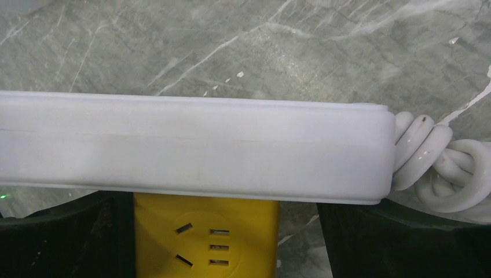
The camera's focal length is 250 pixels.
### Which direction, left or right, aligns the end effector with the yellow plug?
Left, judging by the image.

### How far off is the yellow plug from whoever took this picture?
About 9.3 cm.

